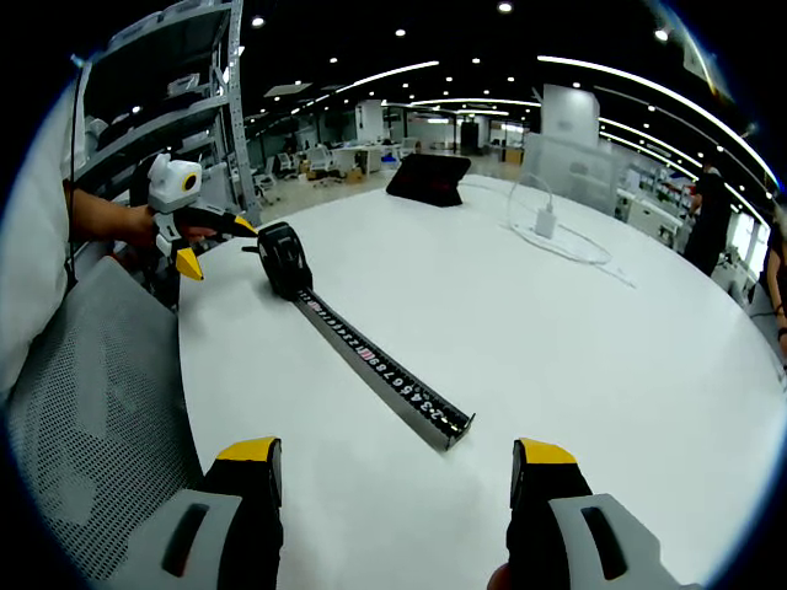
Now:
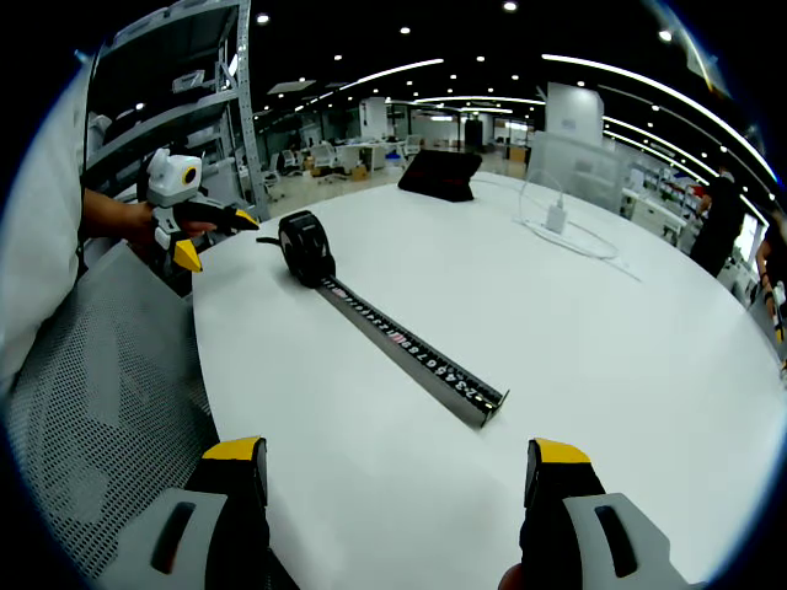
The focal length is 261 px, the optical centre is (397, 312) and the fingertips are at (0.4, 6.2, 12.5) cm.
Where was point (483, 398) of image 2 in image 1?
[448, 420]
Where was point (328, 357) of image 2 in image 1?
[300, 372]
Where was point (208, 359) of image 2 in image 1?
[191, 372]
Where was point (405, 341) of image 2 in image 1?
[373, 357]
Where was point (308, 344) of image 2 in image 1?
[281, 359]
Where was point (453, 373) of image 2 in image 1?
[419, 392]
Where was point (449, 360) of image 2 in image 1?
[416, 379]
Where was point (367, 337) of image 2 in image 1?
[337, 353]
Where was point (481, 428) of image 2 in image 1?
[446, 450]
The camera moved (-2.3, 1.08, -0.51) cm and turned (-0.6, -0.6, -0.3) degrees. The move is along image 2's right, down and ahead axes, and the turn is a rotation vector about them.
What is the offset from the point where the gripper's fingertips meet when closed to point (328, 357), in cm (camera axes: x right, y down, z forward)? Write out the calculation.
Match in image 1: (300, 372)
Lens distortion: too large to triangulate
Depth ≈ 21.0 cm
Right of the camera ≈ -5.7 cm
Down from the camera ≈ 3.7 cm
From the fingertips = (right, down, depth) - fingertips = (-5.7, 3.7, 21.0) - (0.4, 6.2, 12.5) = (-6.1, -2.5, 8.5) cm
Between the fingers? no
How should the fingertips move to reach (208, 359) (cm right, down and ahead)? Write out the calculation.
Match in image 1: (191, 372)
Lens distortion: too large to triangulate
Depth ≈ 20.8 cm
Right of the camera ≈ -18.9 cm
Down from the camera ≈ 4.7 cm
From the fingertips = (right, down, depth) - fingertips = (-18.9, 4.7, 20.8) - (0.4, 6.2, 12.5) = (-19.3, -1.5, 8.3) cm
Between the fingers? no
